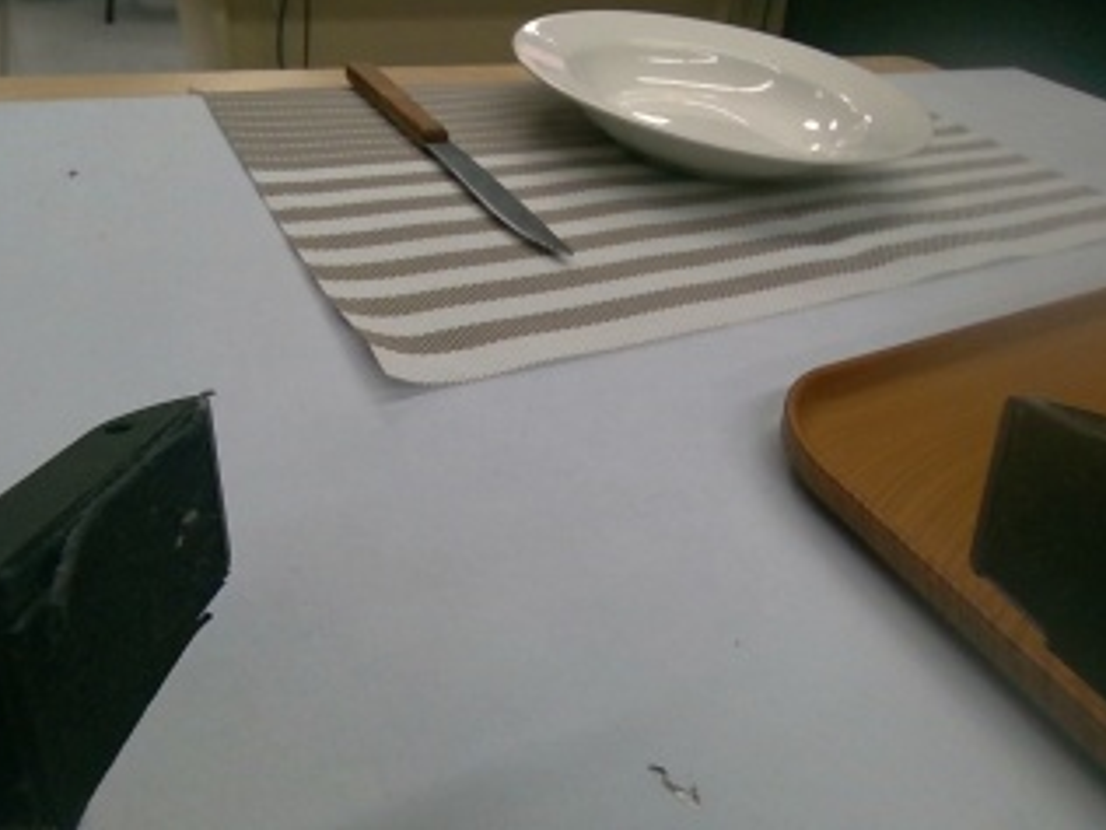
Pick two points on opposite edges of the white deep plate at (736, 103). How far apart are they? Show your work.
True span ≈ 19.0 cm
Edges: (524, 61), (926, 141)
Span in the image = √((926 − 524)² + (141 − 61)²) = 410 px
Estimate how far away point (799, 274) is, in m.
0.30
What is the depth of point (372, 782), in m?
0.13
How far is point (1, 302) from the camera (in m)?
0.22
